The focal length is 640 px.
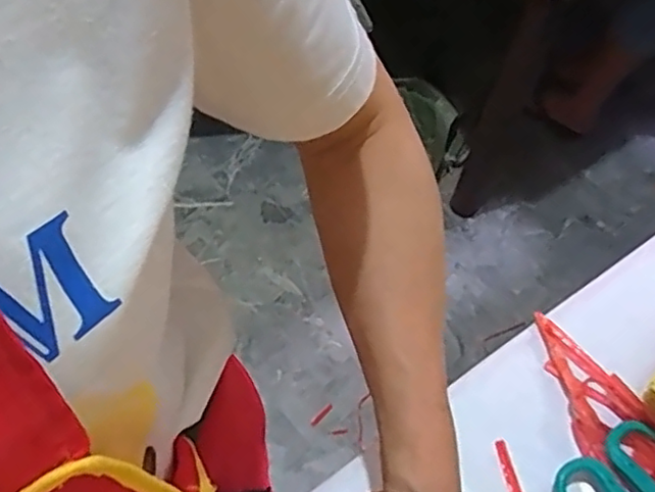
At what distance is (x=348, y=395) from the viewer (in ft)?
4.462

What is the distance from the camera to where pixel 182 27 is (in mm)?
184

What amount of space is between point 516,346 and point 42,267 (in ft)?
1.222

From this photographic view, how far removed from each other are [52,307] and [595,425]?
0.362 metres

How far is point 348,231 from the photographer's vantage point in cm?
34.7

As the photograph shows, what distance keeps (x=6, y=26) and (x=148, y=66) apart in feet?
0.137

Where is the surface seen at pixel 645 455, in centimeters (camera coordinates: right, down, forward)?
(19.1, 12.3, 42.1)

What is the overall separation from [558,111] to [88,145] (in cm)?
202.6

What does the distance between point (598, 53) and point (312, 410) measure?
1.234 m

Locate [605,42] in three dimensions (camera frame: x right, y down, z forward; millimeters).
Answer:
(745, -557, 1720)

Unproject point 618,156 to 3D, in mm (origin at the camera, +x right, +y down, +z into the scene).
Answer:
(820, -265, 1852)

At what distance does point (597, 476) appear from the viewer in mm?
401

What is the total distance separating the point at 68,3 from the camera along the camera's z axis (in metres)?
0.155

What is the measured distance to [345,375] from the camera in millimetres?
1394

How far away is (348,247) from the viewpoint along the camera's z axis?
0.348 metres

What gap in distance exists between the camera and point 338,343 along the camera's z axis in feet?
4.670

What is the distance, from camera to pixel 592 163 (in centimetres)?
177.9

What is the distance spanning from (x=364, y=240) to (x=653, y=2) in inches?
58.21
